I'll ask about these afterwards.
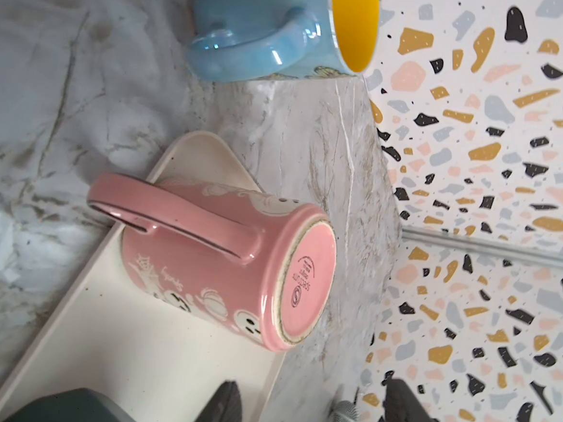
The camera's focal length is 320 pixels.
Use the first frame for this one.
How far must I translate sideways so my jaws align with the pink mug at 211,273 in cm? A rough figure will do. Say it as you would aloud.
left by six centimetres
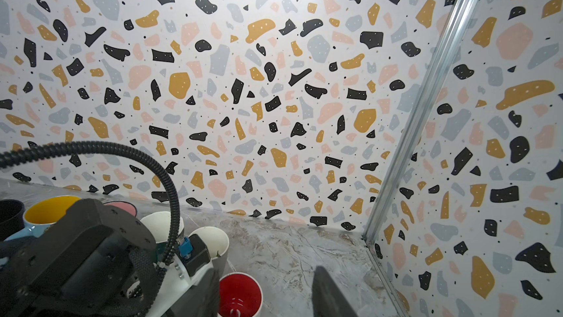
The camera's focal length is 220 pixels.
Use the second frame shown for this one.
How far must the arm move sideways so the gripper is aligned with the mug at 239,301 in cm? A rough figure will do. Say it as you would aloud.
left by five centimetres
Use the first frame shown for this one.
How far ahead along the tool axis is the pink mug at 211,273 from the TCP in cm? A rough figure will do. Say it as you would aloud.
eight centimetres
